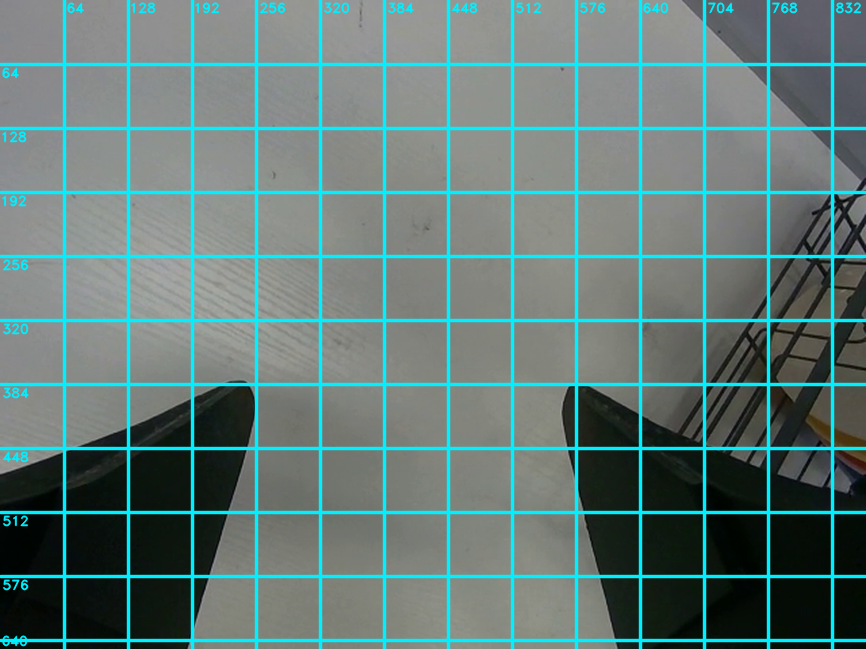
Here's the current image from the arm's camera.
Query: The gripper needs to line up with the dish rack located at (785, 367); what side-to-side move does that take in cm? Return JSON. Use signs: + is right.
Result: {"right_cm": 29.4}
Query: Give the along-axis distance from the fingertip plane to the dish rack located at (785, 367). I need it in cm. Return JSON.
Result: {"estimate_cm": 16.8}
